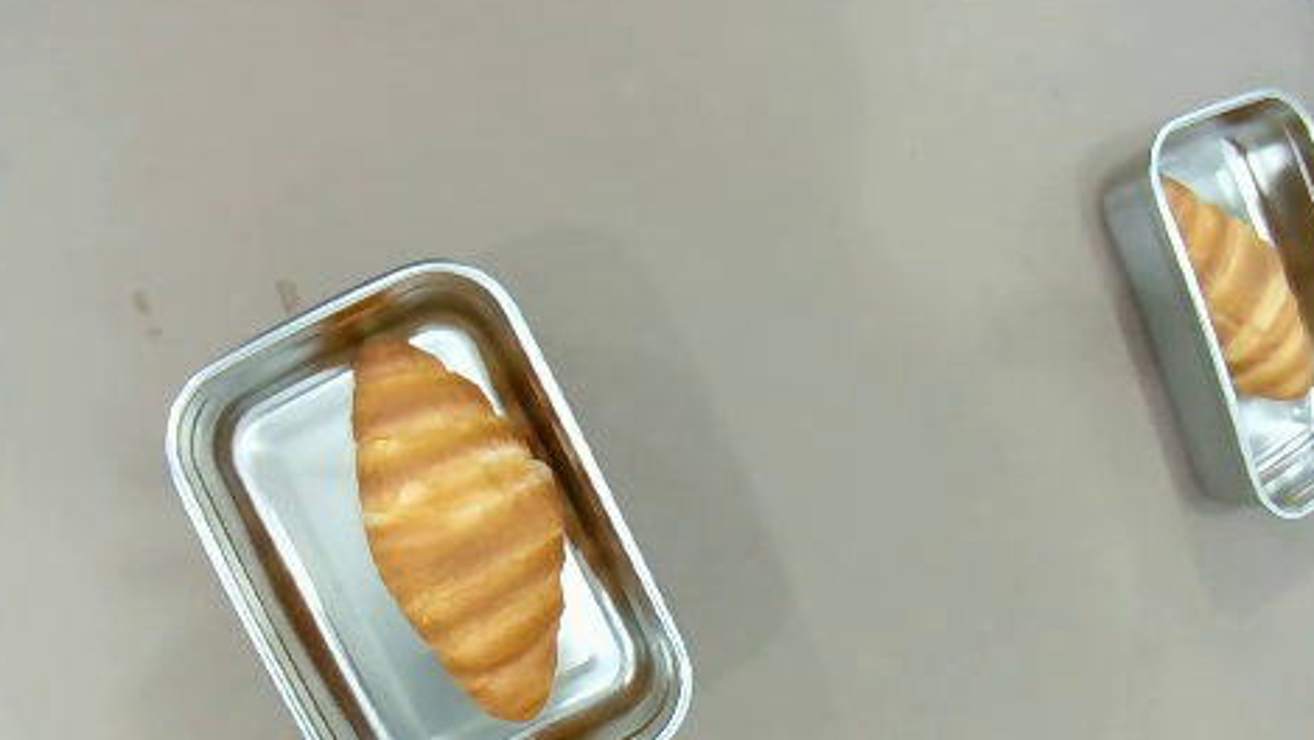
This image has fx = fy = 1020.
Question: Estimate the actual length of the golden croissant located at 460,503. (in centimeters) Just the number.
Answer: 11.7

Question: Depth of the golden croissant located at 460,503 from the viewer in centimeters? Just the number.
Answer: 33.8

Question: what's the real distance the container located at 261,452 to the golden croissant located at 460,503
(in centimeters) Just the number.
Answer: 8.9

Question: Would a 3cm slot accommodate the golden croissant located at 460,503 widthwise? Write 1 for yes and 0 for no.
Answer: 0

